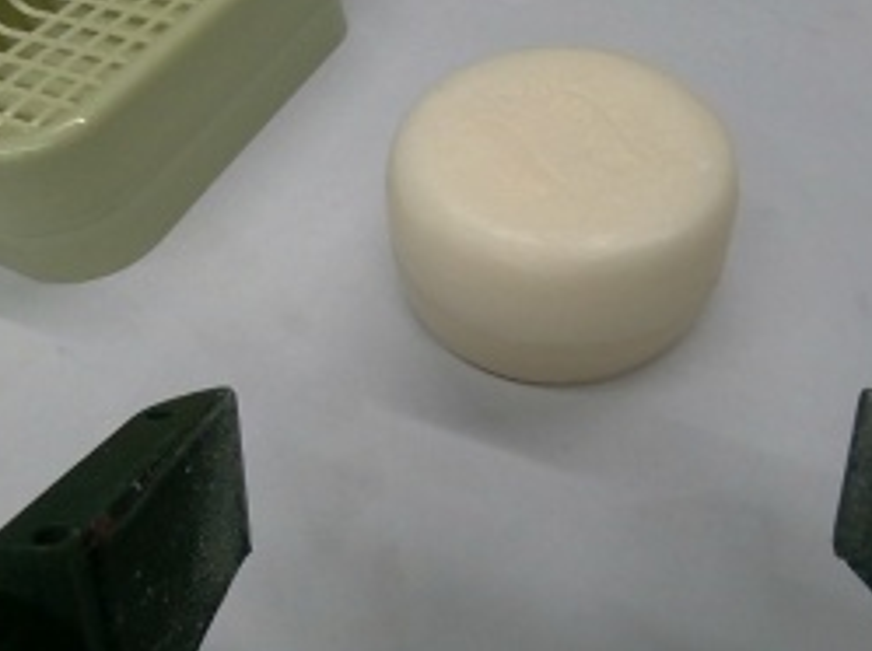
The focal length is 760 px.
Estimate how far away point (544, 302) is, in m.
0.127
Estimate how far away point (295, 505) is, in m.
0.139
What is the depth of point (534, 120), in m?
0.139
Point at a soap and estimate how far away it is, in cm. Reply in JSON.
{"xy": [562, 208], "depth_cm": 12.6}
